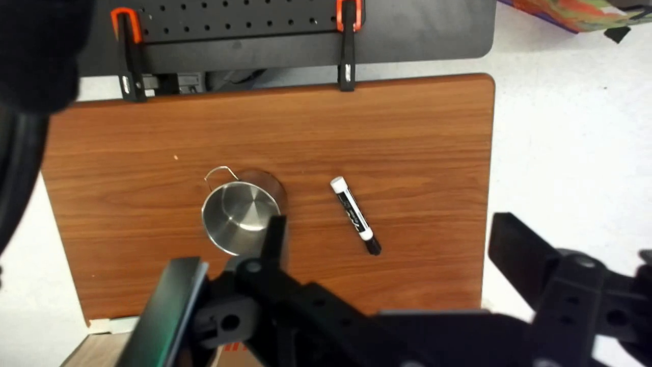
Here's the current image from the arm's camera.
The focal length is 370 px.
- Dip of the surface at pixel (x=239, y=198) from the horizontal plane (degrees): 8
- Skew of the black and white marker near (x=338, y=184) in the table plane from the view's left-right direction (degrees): 61
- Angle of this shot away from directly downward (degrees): 17
